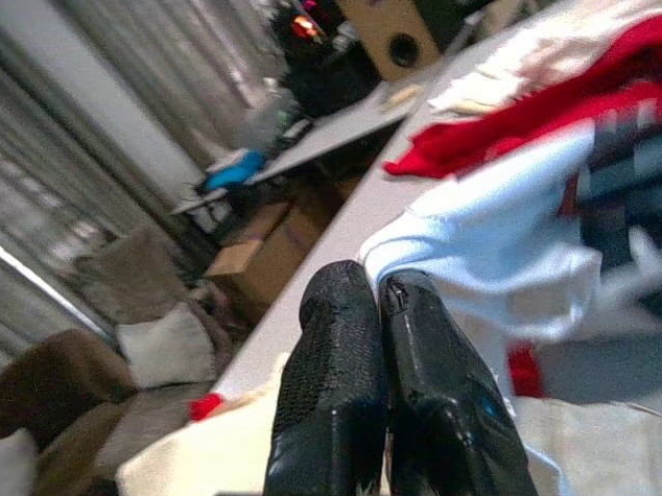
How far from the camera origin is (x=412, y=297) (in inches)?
2.99

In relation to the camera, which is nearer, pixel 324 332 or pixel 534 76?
pixel 324 332

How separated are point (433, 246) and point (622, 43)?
58.2 centimetres

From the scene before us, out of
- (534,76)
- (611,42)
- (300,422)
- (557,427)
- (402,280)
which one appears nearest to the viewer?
(300,422)

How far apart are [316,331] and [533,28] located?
972 millimetres

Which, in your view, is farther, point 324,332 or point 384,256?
point 384,256

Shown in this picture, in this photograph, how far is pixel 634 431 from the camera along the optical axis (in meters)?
0.23

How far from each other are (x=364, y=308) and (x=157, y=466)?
0.40m

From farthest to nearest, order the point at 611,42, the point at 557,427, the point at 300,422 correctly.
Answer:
1. the point at 611,42
2. the point at 557,427
3. the point at 300,422

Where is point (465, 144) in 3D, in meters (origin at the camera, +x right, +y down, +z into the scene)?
(0.209, -0.161, 0.663)

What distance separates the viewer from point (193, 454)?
0.37 metres

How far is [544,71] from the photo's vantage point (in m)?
0.64

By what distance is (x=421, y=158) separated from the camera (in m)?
0.74

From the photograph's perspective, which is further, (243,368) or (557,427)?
(243,368)

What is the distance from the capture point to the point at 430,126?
2.659ft

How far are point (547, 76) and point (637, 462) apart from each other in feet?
1.92

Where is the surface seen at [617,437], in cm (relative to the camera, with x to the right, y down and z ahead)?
(16.3, 10.8, 23.9)

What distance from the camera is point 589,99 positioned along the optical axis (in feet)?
1.76

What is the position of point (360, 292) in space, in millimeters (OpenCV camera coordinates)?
(5, 8, 79)

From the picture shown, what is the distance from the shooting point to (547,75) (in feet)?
2.10

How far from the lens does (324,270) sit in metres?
0.09

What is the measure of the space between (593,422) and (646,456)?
0.118 feet
